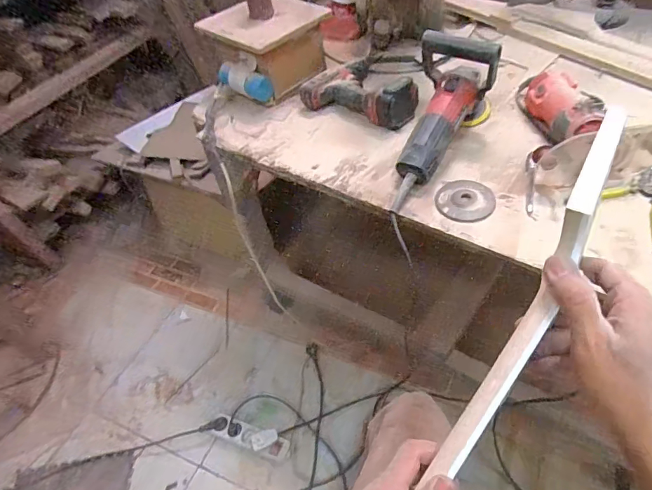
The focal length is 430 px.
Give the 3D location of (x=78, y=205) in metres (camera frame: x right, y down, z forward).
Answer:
(-0.900, -0.145, 1.695)

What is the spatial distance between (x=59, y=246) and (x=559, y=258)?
5.894 ft

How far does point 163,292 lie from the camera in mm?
1565

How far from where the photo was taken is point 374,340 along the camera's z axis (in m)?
1.245

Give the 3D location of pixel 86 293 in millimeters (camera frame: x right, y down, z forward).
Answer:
(-806, 168, 1560)

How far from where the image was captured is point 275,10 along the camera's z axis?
870 mm

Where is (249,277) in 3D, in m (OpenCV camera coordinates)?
(-0.258, 0.116, 1.536)

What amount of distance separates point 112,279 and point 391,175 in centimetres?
127.6

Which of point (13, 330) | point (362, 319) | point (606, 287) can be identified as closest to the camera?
point (606, 287)

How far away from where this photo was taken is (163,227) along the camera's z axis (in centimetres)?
166.7

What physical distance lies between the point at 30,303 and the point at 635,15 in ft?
6.385

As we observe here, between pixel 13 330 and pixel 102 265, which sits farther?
pixel 102 265

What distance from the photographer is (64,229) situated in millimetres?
1679

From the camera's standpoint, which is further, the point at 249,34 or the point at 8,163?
the point at 8,163

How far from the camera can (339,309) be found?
1289 mm

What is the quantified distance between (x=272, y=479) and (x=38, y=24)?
1560mm

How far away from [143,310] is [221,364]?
1.256 ft

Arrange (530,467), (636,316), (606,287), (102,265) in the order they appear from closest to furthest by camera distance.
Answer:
(636,316), (606,287), (530,467), (102,265)

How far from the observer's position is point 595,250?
0.546 m

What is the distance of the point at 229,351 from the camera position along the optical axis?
134.2cm

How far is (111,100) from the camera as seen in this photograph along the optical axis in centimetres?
179.9

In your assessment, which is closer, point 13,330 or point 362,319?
point 362,319

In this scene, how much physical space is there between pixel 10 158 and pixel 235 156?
3.638ft
